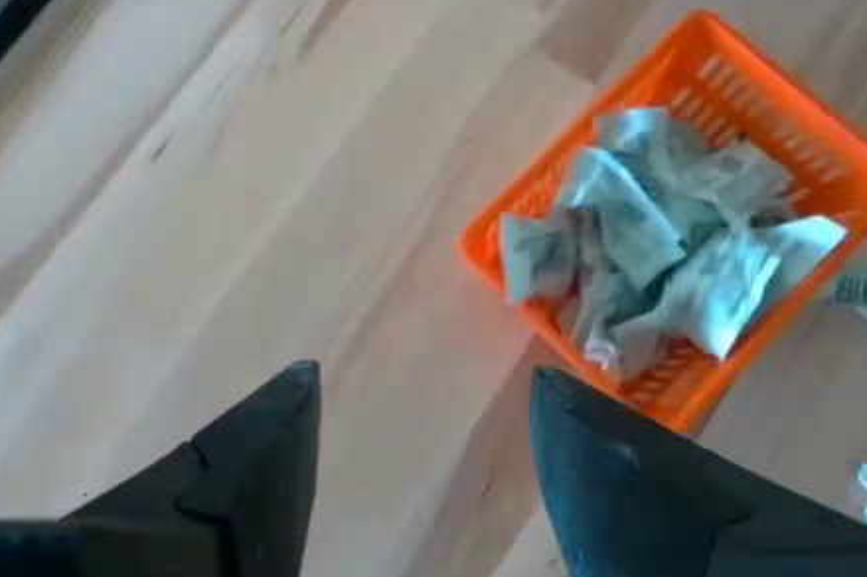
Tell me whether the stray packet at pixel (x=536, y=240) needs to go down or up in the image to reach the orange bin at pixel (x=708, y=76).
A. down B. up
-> B.
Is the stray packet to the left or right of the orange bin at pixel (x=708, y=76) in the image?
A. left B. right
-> A.
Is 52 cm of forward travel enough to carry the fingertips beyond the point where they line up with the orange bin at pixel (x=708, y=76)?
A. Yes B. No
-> A.
